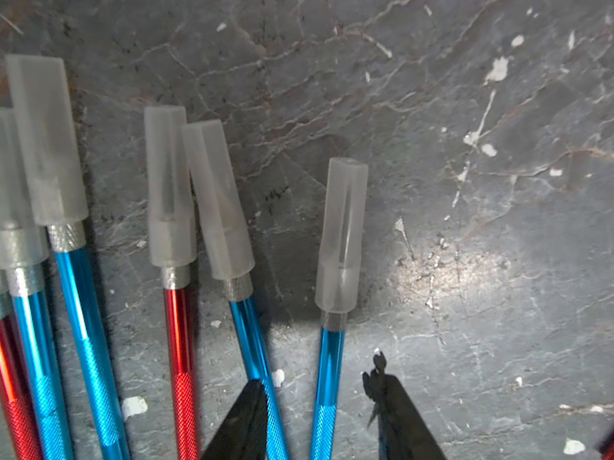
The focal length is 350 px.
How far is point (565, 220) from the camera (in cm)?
10.4
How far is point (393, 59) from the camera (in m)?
0.09
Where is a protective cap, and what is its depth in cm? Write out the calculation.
Location: (223, 221)
Edge pixels: (198, 204), (237, 195)
Size in pixels = sqrt((237 - 198)^2 + (204 - 195)^2) = 40 px
Real size ≈ 1.1 cm
Depth = focal length * real size / size in pixels = 350 * 1.1 / 40 = 9.6 cm
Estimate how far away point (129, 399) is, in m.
0.12
